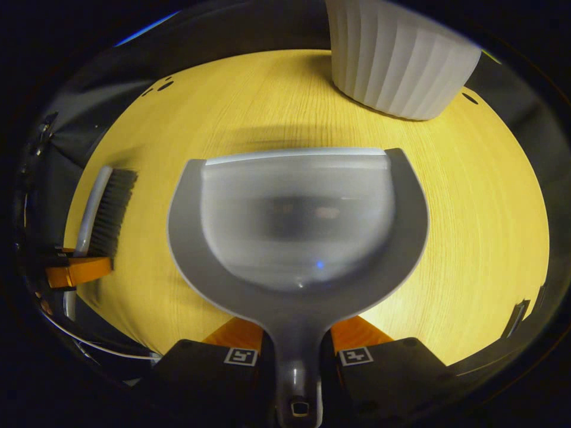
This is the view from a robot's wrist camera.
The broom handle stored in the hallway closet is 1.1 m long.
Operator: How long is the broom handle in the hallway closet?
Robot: 1.1 m
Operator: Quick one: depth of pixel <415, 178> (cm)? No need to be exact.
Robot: 12 cm
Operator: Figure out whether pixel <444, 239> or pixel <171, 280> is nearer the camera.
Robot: pixel <444, 239>
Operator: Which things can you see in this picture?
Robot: A grey dustpan, a brush with dark bristles, a ribbed whitish container and parts of grippers with orange pieces are in view.
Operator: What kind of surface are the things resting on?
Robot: A light yellowish wood-grain tabletop
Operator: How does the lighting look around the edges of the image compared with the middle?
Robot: Dark edges, brighter middle
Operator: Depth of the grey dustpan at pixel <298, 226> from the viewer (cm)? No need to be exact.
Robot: 15 cm
